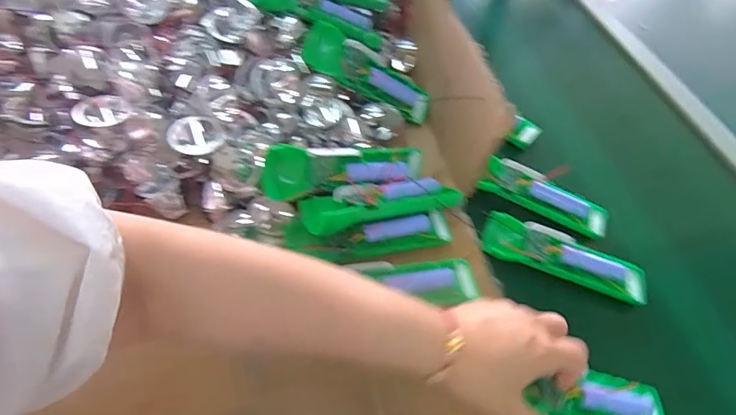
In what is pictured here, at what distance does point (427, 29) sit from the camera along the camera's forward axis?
20.20 inches

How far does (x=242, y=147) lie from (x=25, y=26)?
232 mm

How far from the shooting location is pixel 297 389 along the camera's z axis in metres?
0.355

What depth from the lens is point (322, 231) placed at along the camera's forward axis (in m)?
0.383

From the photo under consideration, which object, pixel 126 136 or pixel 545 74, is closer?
pixel 126 136

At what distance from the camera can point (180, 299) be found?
0.810ft

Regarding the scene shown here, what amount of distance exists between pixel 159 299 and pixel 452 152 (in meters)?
0.315

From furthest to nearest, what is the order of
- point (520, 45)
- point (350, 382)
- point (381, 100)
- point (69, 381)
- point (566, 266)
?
point (520, 45) > point (381, 100) > point (566, 266) > point (350, 382) > point (69, 381)

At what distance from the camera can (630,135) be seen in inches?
45.40

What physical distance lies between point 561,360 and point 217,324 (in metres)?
0.239

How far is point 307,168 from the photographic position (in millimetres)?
398

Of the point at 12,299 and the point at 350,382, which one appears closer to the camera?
the point at 12,299

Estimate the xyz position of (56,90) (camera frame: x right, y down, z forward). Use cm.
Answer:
(-27.3, -10.3, 38.6)

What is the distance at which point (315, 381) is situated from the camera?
35.8cm

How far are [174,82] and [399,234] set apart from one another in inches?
9.90

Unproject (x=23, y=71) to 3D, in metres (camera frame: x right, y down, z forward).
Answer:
(-0.317, -0.125, 0.406)

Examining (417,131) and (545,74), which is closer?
(417,131)

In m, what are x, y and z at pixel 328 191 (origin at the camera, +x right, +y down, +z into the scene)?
(-0.037, -0.015, 0.414)

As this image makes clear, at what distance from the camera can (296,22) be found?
0.464 meters

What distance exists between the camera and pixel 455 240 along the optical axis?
464 mm

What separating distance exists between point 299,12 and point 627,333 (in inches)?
32.05

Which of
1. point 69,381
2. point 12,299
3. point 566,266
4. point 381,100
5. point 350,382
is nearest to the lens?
point 12,299
